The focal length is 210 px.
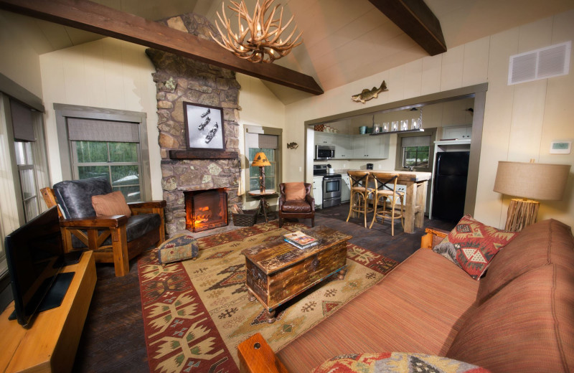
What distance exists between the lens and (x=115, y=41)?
3139 mm

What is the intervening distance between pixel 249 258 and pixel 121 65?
3673mm

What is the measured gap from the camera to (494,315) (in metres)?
0.76

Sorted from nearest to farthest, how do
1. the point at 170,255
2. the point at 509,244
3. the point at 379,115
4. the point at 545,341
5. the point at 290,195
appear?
the point at 545,341
the point at 509,244
the point at 170,255
the point at 290,195
the point at 379,115

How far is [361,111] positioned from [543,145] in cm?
220

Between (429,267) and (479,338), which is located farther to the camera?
(429,267)

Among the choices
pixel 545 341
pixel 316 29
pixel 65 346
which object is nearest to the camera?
pixel 545 341

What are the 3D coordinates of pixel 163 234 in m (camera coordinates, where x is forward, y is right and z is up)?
(3.12, -1.86, -0.73)

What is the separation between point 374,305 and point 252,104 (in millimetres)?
4441

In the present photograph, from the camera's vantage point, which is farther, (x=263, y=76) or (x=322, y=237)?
(x=263, y=76)

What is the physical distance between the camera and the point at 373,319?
1138 mm

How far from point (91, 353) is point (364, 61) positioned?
4.45 metres

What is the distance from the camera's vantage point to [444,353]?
92cm

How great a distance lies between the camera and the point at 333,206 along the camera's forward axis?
5.61 m

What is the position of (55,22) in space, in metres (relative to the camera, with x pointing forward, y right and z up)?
(2.06, -2.32, 1.64)

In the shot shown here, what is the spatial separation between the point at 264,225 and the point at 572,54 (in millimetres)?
4197

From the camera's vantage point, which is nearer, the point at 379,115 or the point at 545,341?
the point at 545,341

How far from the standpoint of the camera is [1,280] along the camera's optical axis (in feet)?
5.55

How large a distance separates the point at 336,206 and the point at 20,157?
557 centimetres

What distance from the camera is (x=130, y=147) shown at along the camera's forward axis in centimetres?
341

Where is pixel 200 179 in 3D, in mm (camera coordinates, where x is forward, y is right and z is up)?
(3834, -1611, 127)

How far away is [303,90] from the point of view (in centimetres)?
411

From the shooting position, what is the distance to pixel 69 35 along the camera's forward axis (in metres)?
2.66
